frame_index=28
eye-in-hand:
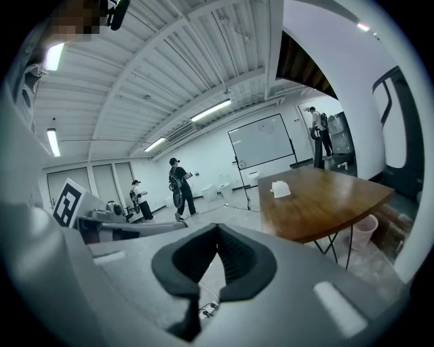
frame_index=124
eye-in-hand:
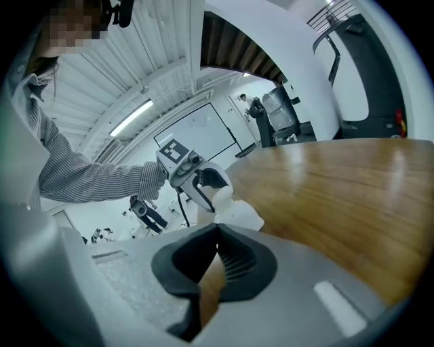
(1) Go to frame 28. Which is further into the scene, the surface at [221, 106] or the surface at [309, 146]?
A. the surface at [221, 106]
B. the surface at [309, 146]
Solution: B
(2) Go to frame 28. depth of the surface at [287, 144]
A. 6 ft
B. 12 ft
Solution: A
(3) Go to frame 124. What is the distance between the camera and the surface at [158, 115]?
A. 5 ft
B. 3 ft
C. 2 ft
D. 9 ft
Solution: D
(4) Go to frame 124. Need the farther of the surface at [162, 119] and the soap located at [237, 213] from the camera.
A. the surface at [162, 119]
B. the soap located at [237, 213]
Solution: A
